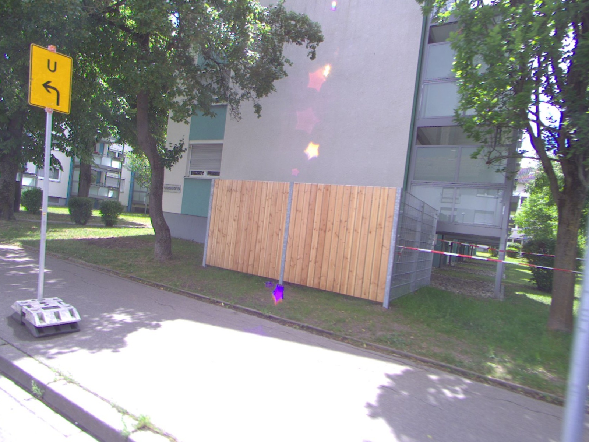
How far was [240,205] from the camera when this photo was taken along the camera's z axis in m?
7.74

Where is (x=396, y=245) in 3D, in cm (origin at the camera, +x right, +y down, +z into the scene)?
(167, 39, 604)

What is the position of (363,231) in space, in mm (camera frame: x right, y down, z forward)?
(1199, 184, 6338)

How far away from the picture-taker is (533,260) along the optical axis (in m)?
12.5

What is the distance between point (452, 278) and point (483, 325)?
7034mm

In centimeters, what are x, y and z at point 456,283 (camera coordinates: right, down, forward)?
(475, 178, 1082)

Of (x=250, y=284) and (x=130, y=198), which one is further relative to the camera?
(x=130, y=198)

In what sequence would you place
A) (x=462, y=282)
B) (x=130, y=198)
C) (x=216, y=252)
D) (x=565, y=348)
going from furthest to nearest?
(x=130, y=198) > (x=462, y=282) > (x=216, y=252) > (x=565, y=348)

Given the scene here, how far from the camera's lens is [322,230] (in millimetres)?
6751

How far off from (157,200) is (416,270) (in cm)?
595

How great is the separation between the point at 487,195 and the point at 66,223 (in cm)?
1570

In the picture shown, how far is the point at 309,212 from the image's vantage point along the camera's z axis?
6.91 m

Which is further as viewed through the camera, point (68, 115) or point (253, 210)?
point (253, 210)

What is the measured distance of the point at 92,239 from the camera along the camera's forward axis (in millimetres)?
10919

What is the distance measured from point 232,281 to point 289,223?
1.56 meters

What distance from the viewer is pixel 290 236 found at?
7057mm

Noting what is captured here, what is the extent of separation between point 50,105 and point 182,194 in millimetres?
10181

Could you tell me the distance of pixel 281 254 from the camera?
23.5 ft

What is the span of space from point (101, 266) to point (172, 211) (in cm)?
709

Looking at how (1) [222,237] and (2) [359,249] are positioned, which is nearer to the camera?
(2) [359,249]

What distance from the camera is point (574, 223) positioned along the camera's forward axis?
5.74m

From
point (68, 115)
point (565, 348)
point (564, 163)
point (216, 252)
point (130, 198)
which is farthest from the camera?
point (130, 198)

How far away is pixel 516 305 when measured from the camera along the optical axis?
8.14m
